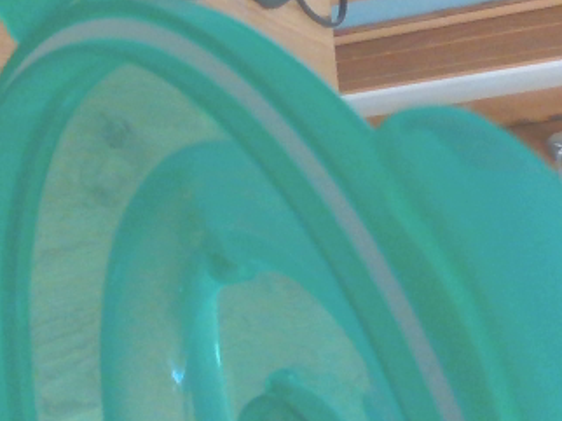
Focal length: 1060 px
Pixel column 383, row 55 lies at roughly 224.7 cm from the camera.
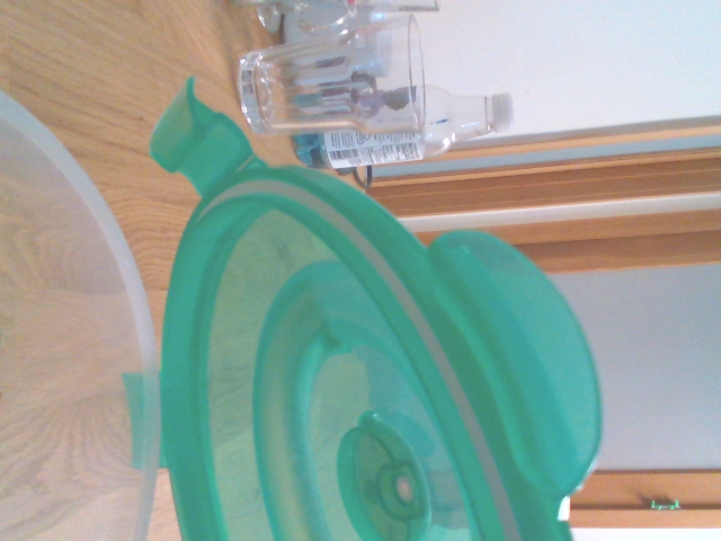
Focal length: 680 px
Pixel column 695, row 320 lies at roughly 227.4 cm from the camera.
